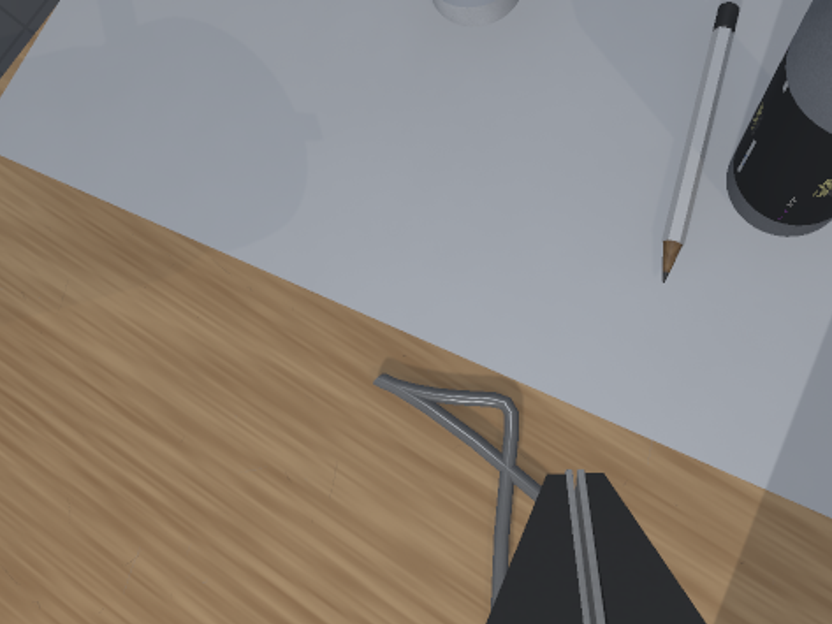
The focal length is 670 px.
The left-right offset of the pencil located at (x=699, y=134) with respect to the end effector is 82mm right.
Relative to the end effector, point (x=4, y=87) falls on the left.
To grasp point (x=55, y=558), the jaws have to slide left.
